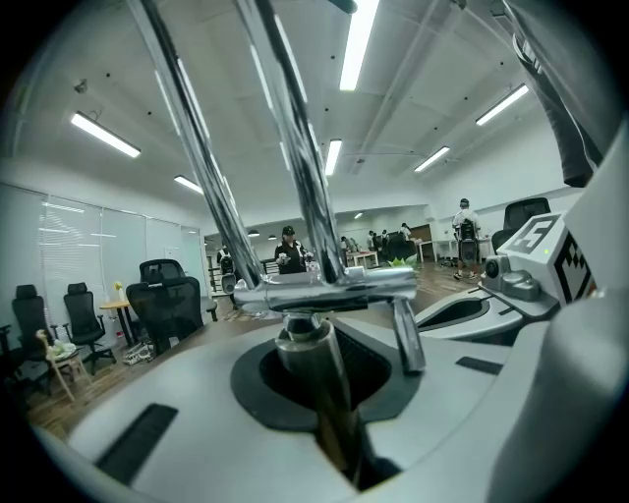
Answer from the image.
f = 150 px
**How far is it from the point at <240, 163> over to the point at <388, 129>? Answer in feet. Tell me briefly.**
Around 12.3 feet.

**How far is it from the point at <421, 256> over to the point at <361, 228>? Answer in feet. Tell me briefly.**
Around 9.2 feet.

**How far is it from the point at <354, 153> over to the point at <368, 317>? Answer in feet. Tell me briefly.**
Around 14.0 feet.

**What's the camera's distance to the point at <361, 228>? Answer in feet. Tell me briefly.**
Looks like 16.9 feet.

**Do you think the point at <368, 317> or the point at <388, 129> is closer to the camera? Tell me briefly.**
The point at <368, 317>.

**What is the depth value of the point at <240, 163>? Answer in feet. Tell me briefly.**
Around 11.2 feet.

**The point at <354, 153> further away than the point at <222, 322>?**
Yep

